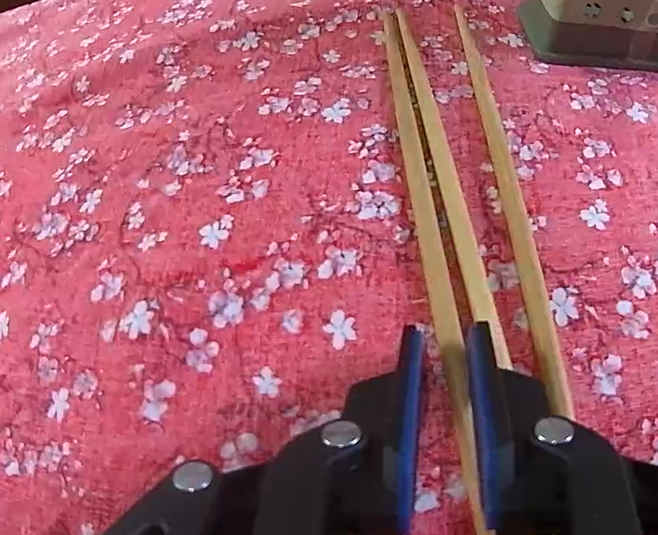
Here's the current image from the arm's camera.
- how much deeper in the frame is point column 516, row 156 than point column 619, row 432
In millimeters, please.
- It's 51 mm deeper.
- Guess how far point column 249, row 285 is from the lens. In millimeters, please.
- Somewhere near 140 mm.
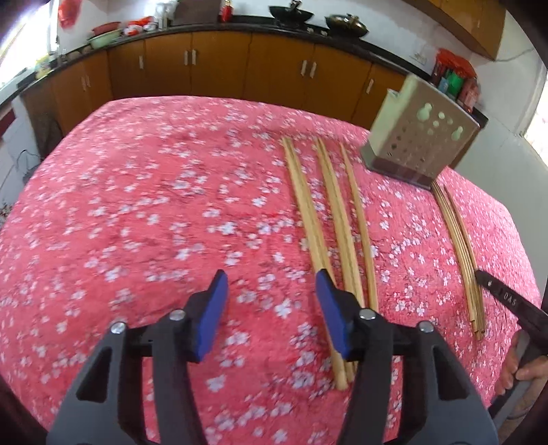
- Guess how far point column 203, row 221 is from the lens. In millimeters, please.
- Somewhere near 153 mm.
